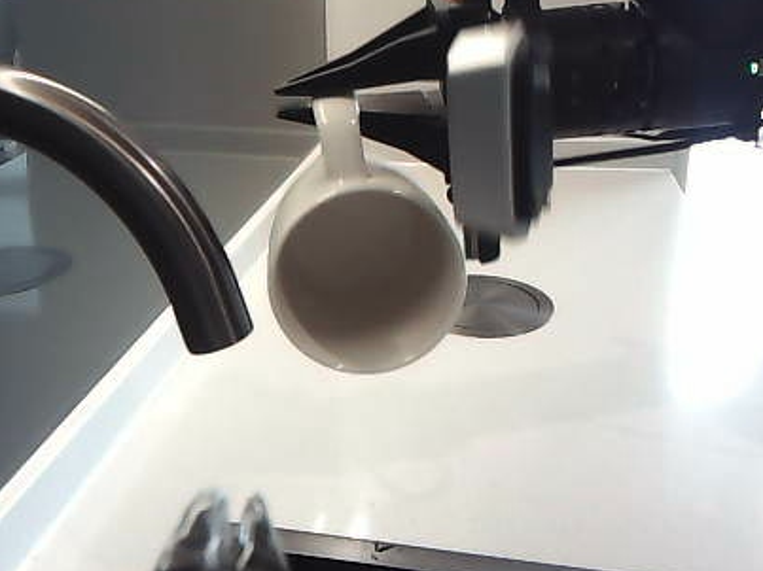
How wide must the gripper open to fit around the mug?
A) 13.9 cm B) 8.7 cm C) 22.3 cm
B
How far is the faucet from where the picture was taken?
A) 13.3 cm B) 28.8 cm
B
